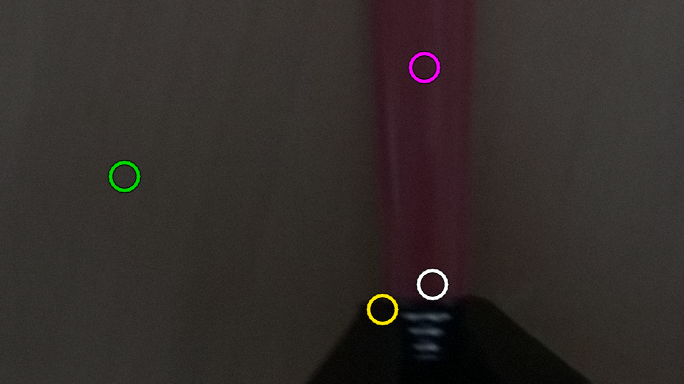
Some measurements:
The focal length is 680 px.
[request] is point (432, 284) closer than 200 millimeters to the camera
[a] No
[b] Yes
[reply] b
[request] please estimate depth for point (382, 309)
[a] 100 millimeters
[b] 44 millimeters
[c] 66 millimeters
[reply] a
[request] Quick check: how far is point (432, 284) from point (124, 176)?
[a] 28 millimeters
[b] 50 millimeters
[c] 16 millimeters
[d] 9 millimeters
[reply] b
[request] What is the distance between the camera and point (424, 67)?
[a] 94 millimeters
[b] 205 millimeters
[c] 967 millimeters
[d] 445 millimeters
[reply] a
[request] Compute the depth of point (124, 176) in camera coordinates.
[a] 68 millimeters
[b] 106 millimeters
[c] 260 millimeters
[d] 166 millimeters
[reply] b
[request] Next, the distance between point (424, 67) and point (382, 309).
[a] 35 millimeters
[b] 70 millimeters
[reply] a
